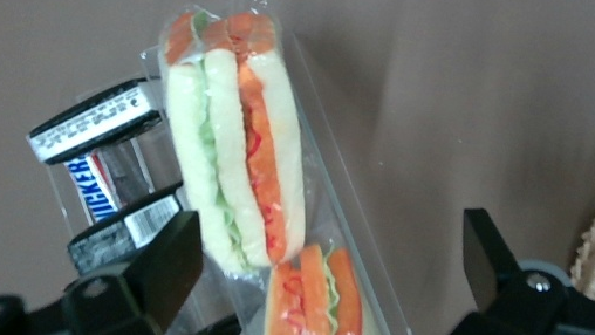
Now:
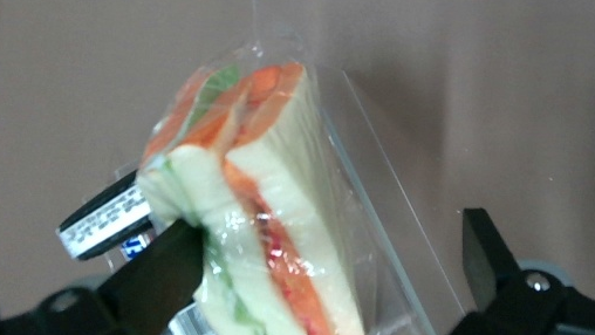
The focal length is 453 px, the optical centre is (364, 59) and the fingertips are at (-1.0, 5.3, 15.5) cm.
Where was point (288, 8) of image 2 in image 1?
out of view
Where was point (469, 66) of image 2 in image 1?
[404, 42]
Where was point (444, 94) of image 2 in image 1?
[381, 64]
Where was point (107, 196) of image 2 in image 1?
[78, 109]
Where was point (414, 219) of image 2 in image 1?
[343, 167]
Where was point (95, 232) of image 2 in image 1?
[64, 140]
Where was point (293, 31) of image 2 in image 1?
out of view
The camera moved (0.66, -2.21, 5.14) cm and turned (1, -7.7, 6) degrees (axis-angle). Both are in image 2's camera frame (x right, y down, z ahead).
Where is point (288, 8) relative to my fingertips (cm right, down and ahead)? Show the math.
Same point in image 1: out of view, so can't triangulate
Depth ≈ 37.9 cm
Right of the camera = (x − centre x) × depth / focal length = (288 − 364) × 37.9 / 453 = -6.4 cm
Down from the camera = (y − centre y) × depth / focal length = (8 − 59) × 37.9 / 453 = -4.3 cm
From the fingertips = (right, down, depth) − fingertips = (-6.4, -4.3, 37.9) − (-1.0, 5.3, 15.5) = (-5.4, -9.6, 22.4) cm
Between the fingers? no
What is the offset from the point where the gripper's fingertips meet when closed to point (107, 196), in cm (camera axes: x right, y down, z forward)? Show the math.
Same point in image 1: (78, 109)
Lens distortion: small
With the camera's turn undone = (78, 109) rotated by (-1, 7.7, -6) degrees = (163, 138)
Disparity in y = 138 − 196 = -58 px
Pixels from centre = 138 − 59 = 79 px
Depth = (focal length × move down − pixels from centre × move ahead) / disparity = (453 × (-2.21) − 79 × 5.14) / (-58) = (-1001.13 − 406.06) / (-58) = -1407.19 / (-58) = 24.3 cm
Right of the camera ≈ -14.0 cm
Down from the camera ≈ 7.5 cm
From the fingertips = (right, down, depth) − fingertips = (-14.0, 7.5, 24.3) − (-1.0, 5.3, 15.5) = (-13.0, 2.2, 8.8) cm
Between the fingers? no
